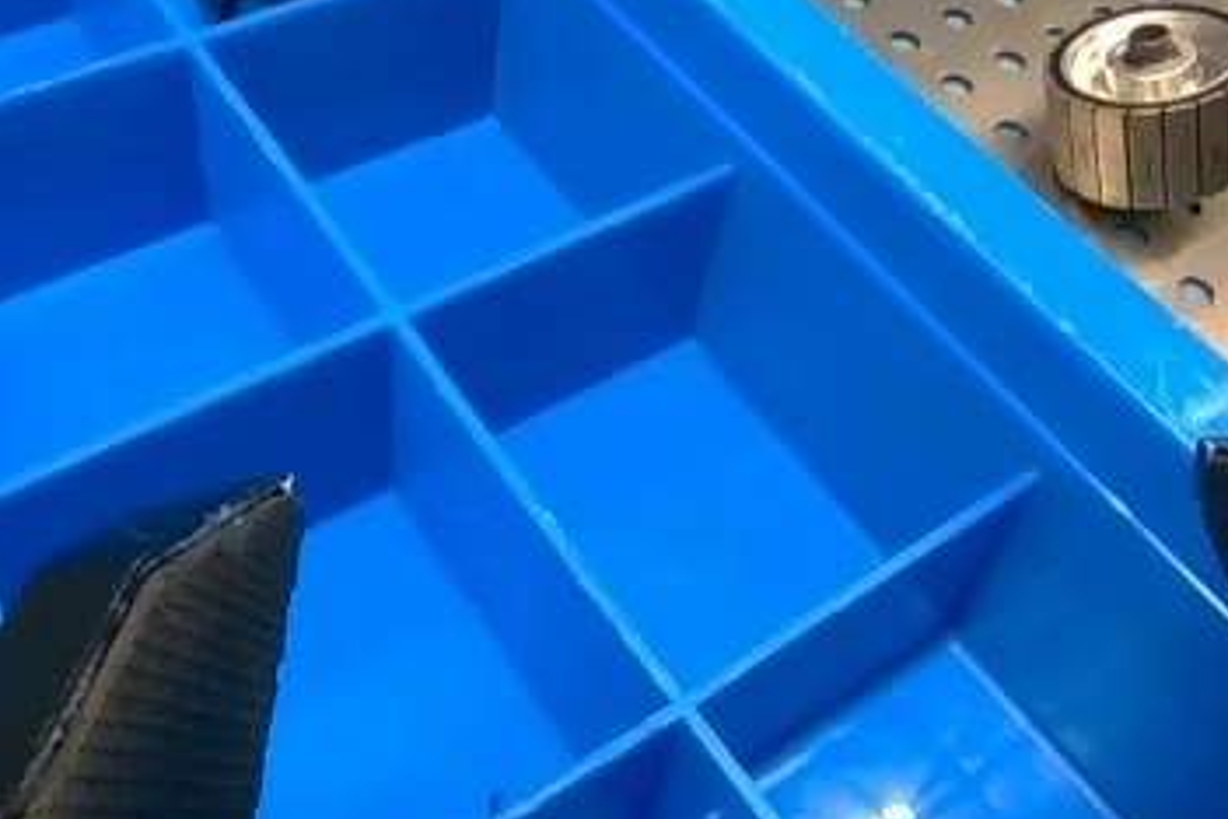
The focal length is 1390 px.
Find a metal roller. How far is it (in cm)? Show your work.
Position in the image: (1159, 85)
Endpoints: (1156, 8), (1156, 208)
Size in pixels = 208 − 8 = 200 px
Physical size ≈ 3.7 cm
Distance from the camera = focal length × physical size / size in pixels = 1390 × 3.7 / 200 = 25.7 cm
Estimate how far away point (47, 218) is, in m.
0.194
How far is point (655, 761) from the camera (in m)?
0.144
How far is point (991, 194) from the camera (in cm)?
15.2
